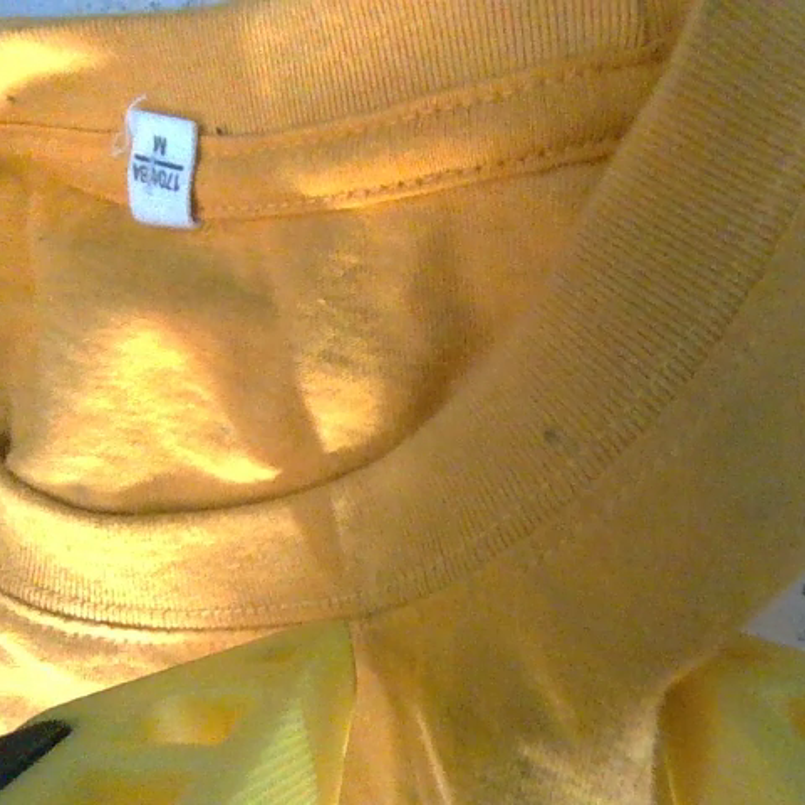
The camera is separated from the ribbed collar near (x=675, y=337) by 0.08 m.
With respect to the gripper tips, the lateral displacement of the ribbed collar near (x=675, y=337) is 0.02 m to the right.
